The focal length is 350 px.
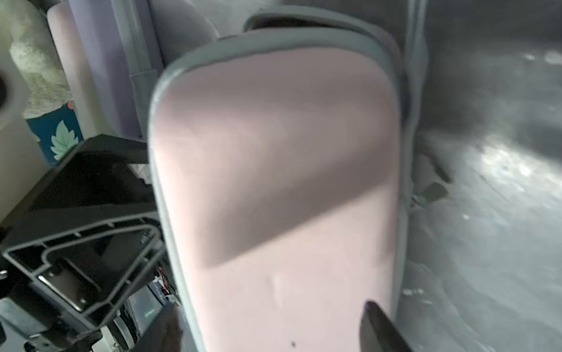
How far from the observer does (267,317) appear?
11.7 centimetres

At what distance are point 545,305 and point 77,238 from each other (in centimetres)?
19.5

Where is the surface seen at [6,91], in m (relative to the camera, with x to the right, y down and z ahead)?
(-0.136, -0.039, 0.160)

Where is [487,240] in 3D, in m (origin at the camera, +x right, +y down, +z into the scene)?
(0.075, 0.021, 0.137)

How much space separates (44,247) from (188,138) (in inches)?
5.04

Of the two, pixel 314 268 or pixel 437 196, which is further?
pixel 437 196

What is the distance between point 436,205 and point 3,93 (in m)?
0.204

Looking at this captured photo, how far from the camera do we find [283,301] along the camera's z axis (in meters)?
0.115

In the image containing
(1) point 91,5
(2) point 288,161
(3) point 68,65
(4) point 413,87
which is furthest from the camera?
(3) point 68,65

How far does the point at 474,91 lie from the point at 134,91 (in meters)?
0.218

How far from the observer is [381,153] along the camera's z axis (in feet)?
0.317

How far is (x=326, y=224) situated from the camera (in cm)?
10.4

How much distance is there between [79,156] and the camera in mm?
206

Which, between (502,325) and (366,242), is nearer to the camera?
(366,242)

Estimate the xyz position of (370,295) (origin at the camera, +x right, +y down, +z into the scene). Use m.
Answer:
(0.028, 0.034, 0.118)

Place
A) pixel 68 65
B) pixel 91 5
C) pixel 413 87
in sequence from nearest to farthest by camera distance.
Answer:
pixel 413 87, pixel 91 5, pixel 68 65

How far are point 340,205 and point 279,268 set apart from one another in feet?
0.084

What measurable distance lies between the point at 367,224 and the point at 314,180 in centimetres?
2.2

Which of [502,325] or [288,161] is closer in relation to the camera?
[288,161]

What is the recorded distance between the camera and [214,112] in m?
0.087

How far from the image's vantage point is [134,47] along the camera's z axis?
234 mm

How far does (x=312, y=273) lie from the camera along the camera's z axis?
0.365 feet

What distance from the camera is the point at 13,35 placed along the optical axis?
1.345 ft
